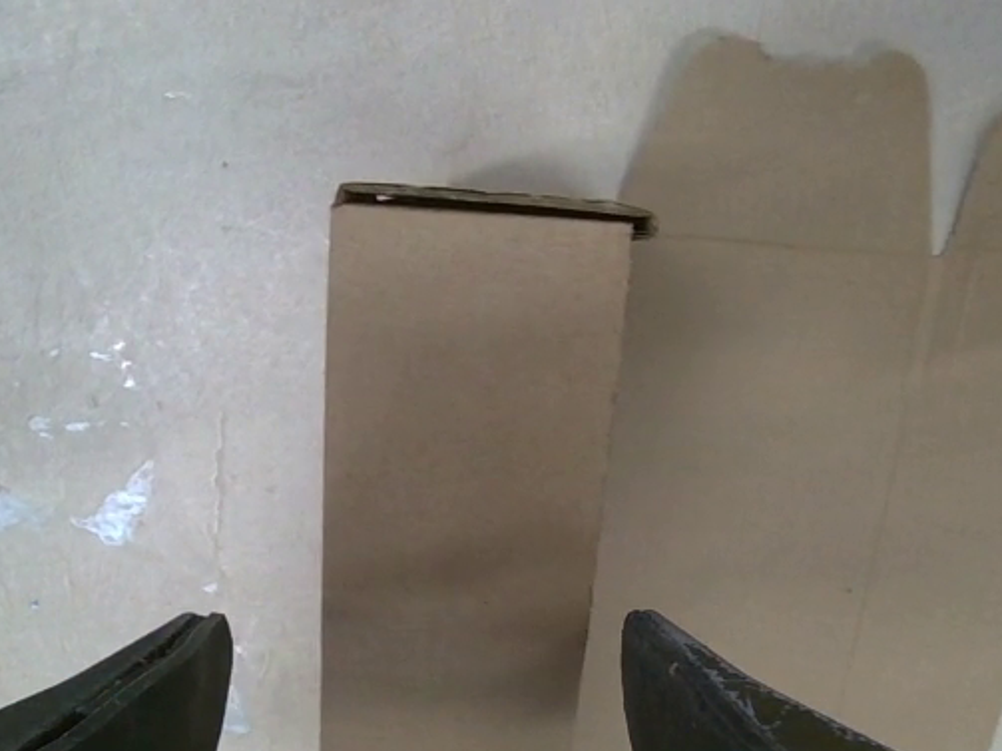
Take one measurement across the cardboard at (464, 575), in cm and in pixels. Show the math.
Actual span ≈ 4.8 cm
Edge pixels: (323, 568), (590, 583)
Span in pixels = √((590 - 323)² + (583 - 568)²) = 267 px
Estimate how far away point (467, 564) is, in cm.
15.2
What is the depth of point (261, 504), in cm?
24.9
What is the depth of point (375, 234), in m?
0.138
